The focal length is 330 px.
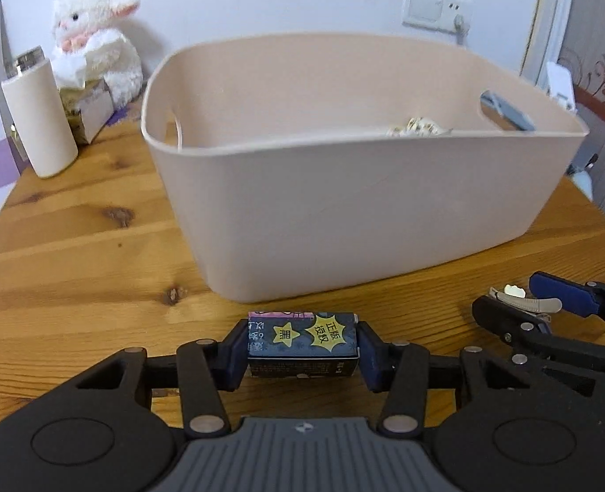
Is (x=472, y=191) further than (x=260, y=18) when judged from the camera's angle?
No

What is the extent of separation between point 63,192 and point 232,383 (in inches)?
12.59

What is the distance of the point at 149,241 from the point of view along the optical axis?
0.243 m

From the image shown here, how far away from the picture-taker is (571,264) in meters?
0.235

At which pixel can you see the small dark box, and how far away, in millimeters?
[303,344], 136 millimeters

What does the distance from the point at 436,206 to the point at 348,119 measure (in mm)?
205

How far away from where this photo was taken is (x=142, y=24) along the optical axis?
17.34 inches

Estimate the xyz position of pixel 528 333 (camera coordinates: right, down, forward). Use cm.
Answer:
(10.7, 4.1, 12.5)

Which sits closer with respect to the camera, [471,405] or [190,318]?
[471,405]

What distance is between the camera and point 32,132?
0.263m

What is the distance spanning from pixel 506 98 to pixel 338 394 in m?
0.296

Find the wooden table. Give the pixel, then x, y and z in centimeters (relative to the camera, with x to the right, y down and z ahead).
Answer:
(61, 243), at (-21.7, -0.2, 24.0)

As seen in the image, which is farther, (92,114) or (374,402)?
(92,114)

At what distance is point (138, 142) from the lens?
351 mm

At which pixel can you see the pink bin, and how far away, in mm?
(348,208), 146 mm

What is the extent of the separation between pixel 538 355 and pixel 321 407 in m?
0.114

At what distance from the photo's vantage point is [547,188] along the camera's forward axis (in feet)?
0.620

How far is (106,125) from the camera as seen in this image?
393 millimetres

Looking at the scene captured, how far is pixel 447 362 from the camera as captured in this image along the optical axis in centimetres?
9.4

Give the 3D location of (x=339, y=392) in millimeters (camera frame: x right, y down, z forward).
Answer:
(20, 81, 169)
